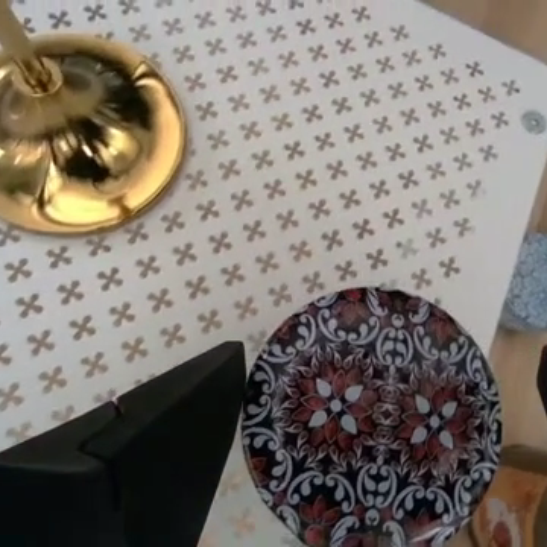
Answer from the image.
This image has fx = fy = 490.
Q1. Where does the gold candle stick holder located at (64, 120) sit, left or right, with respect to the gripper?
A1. left

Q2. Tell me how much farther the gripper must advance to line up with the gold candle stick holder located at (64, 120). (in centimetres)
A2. 5 centimetres

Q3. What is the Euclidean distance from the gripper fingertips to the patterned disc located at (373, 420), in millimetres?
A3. 13 millimetres

